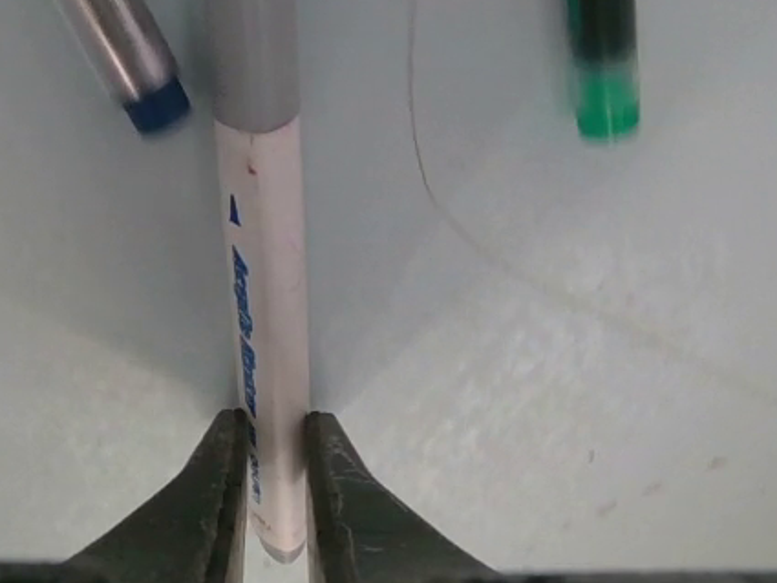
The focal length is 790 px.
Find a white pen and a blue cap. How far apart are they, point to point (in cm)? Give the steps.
White pen: at (276, 340), depth ≈ 13.2 cm
Blue cap: at (158, 110), depth ≈ 11.4 cm
Gap in the image plane ≈ 3.8 cm
Depth gap = 13.2 - 11.4 = 1.8 cm
Distance = sqrt(gap in the image plane^2 + depth gap^2) = sqrt(3.8^2 + 1.8^2) = 4.2 cm
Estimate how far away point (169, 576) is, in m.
0.073
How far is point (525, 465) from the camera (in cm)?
17.2
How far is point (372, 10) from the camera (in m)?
0.114
